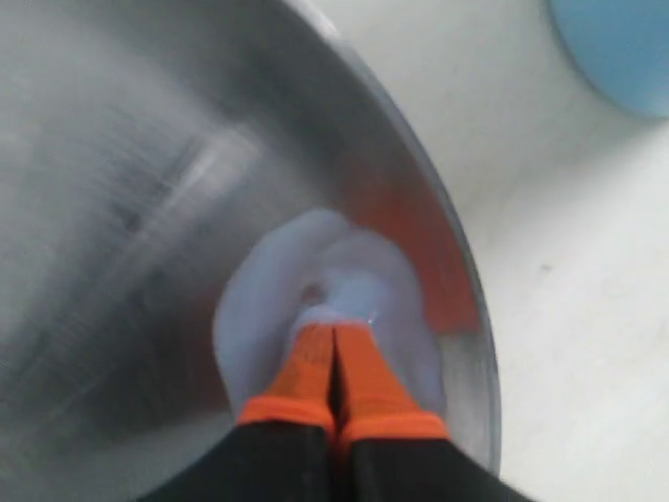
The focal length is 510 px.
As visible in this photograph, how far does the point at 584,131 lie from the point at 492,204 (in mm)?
34

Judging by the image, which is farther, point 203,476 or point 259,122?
point 259,122

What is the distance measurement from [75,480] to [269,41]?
10.0 centimetres

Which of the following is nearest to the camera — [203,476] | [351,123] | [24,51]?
[203,476]

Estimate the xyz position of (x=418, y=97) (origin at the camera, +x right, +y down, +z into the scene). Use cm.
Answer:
(2.0, -3.1, 12.3)

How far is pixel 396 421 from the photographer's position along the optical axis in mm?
79

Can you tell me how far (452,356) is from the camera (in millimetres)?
134

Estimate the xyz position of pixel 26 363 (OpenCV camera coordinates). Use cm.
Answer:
(-6.0, 2.7, 10.3)

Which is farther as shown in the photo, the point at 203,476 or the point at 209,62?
the point at 209,62

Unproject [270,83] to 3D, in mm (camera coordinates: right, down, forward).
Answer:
(-13, -30, 107)

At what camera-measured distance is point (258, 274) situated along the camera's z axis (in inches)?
4.51

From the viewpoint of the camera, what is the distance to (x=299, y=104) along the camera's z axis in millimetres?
110

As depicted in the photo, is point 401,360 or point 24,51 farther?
point 401,360

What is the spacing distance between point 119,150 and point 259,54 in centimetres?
3.4

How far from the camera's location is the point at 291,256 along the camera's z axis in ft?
0.38

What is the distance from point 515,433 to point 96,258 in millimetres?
122

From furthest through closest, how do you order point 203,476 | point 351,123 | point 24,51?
point 351,123 → point 24,51 → point 203,476

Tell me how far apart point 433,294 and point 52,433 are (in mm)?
89

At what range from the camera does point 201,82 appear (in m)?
0.10

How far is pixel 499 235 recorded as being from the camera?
5.38 inches

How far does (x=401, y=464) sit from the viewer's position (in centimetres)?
6.7

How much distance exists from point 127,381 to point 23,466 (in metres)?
0.03

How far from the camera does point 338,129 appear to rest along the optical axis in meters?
0.11
